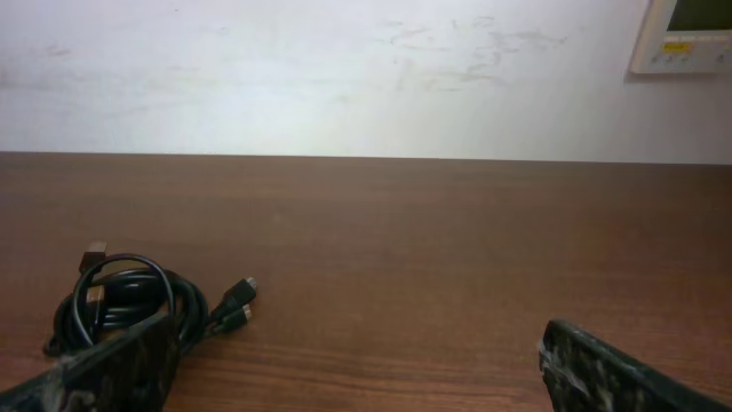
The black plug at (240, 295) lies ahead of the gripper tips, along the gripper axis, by 19cm.
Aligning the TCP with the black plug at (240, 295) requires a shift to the left.
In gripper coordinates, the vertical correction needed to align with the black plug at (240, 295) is 14cm down.
